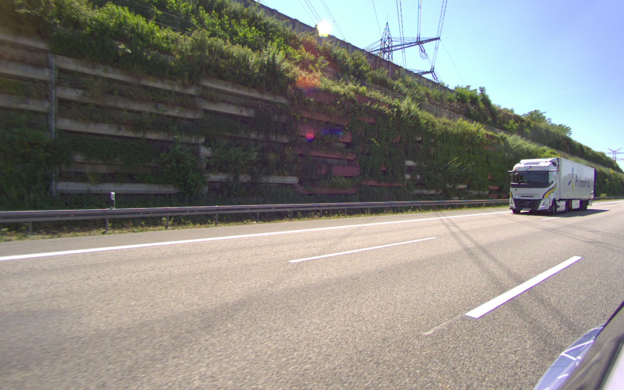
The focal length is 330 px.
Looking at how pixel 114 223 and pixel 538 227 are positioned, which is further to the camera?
pixel 538 227

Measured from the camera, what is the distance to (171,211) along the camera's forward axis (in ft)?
40.3

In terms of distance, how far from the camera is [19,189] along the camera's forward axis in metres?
11.5

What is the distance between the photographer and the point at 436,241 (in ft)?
31.9

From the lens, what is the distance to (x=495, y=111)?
58.2m

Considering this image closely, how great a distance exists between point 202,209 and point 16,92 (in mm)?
7947

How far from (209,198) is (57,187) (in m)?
6.02

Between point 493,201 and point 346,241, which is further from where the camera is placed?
point 493,201

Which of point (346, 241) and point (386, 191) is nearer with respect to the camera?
point (346, 241)

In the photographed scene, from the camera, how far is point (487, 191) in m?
39.0

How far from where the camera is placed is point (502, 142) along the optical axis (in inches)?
1746

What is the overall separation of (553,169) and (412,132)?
11052 mm

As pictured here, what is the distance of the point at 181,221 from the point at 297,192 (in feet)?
25.5

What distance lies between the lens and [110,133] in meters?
14.3

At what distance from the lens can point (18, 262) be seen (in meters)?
6.39

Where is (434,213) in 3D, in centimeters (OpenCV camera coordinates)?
(790, 114, 2125)

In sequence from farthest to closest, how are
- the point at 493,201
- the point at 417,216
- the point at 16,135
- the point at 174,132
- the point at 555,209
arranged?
1. the point at 493,201
2. the point at 555,209
3. the point at 417,216
4. the point at 174,132
5. the point at 16,135

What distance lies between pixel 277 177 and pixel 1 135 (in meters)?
12.0

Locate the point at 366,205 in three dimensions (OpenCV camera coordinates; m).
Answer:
(3.27, 0.61, 19.69)

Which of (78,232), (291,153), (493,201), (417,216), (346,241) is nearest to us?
(346,241)

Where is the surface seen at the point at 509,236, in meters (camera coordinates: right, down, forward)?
(6.50, 1.33, 10.83)

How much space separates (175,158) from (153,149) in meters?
1.15

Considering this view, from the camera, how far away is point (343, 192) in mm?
22249
